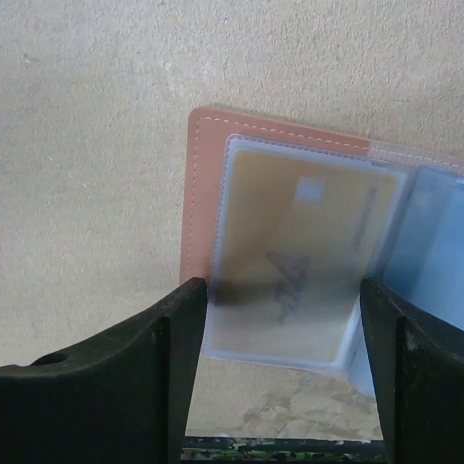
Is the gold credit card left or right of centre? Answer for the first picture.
right
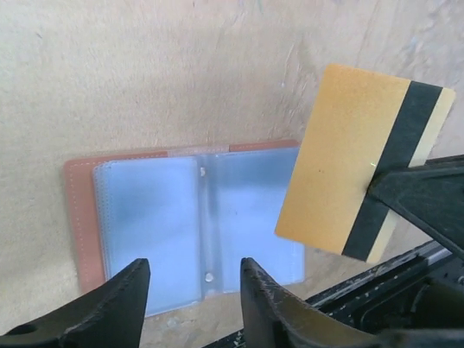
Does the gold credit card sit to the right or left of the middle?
right
